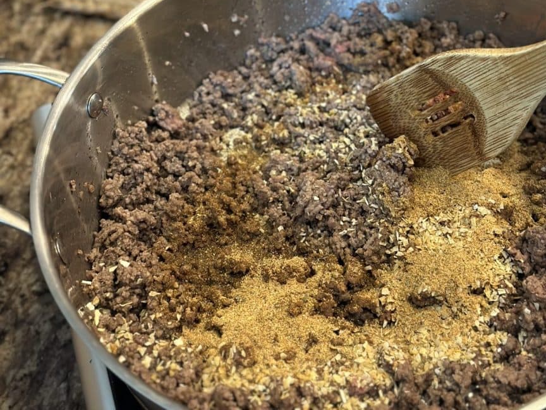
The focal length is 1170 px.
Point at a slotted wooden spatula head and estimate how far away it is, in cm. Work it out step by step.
Position in the image: (453, 108)
Edges: (369, 107), (533, 109)
Size in the image = sqrt((533 - 369)**2 + (109 - 107)**2) = 164 px
Actual size ~ 9.9 cm
Distance = focal length * actual size / size in the image = 1170 * 9.9 / 164 = 70.6 cm
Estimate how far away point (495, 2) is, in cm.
75.2
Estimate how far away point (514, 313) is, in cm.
65.7
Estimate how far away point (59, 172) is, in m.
0.671
